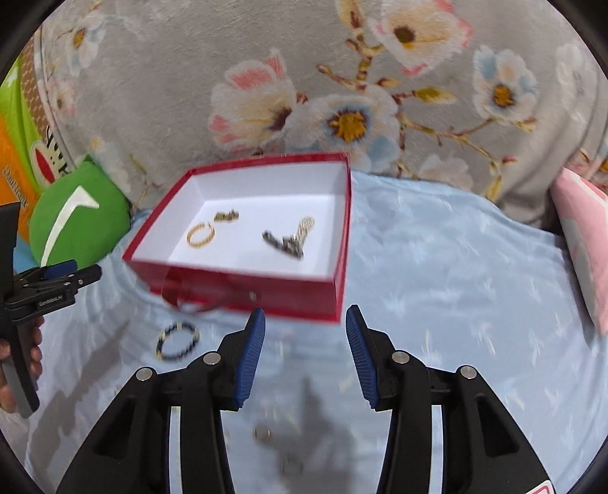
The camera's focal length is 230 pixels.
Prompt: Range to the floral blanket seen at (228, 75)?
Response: 0.293m

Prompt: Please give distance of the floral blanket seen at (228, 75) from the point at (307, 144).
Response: 0.198m

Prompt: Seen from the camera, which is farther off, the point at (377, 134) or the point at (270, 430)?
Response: the point at (377, 134)

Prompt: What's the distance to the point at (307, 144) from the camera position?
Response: 0.408m

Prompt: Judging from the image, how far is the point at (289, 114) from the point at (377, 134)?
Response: 0.161m

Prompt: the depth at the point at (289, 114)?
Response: 0.359m

